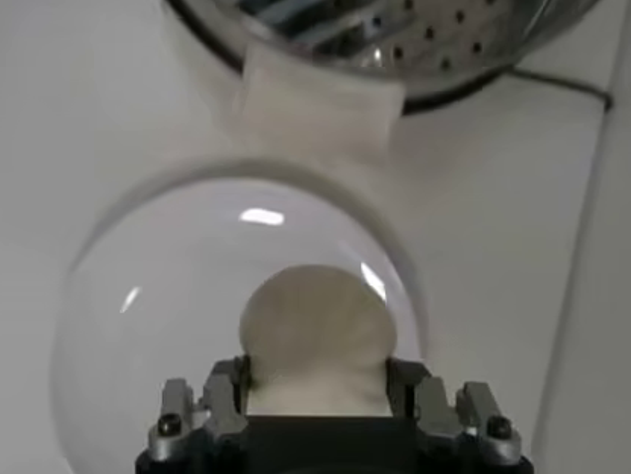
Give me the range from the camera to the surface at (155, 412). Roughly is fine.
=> 42 centimeters
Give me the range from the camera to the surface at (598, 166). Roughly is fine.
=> 50 centimeters
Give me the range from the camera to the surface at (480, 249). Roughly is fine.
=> 48 centimeters
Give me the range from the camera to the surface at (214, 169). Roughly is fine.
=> 44 centimeters
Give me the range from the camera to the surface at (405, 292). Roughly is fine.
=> 45 centimeters
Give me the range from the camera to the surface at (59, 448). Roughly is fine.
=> 39 centimeters
